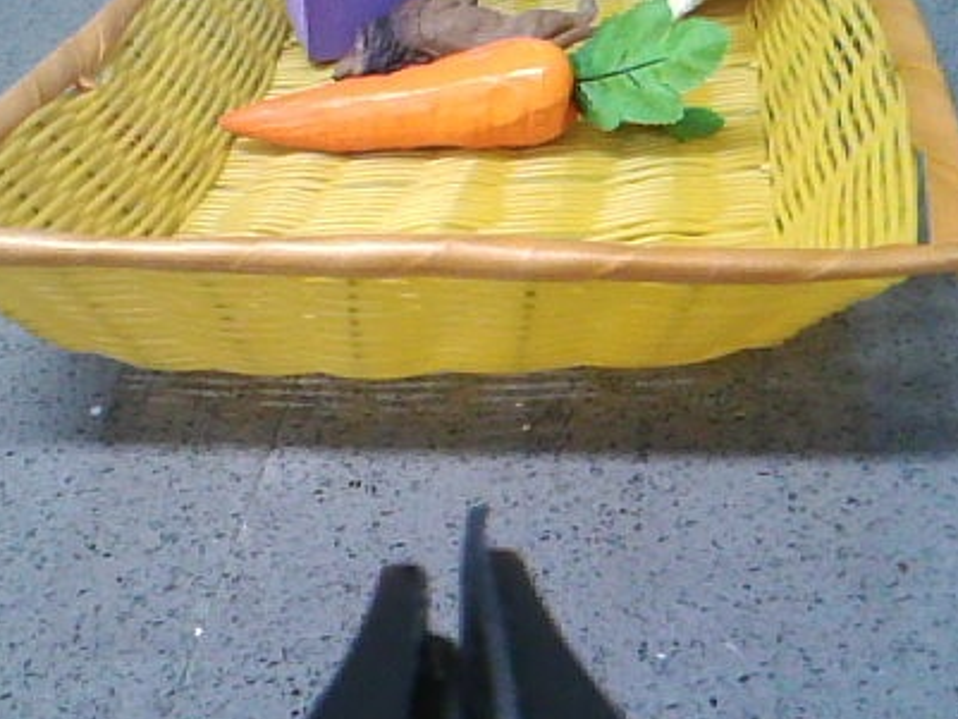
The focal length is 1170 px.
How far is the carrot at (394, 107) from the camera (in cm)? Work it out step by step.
Physical size ≈ 13.9 cm
Edge pixels: (226, 128), (574, 85)
Apparent size = √((574 − 226)² + (128 − 85)²) = 351 px
Distance = focal length × physical size / apparent size = 1170 × 13.9 / 351 = 46.3 cm
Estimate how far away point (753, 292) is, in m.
0.287
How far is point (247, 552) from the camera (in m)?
0.319
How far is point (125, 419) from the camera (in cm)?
36.8
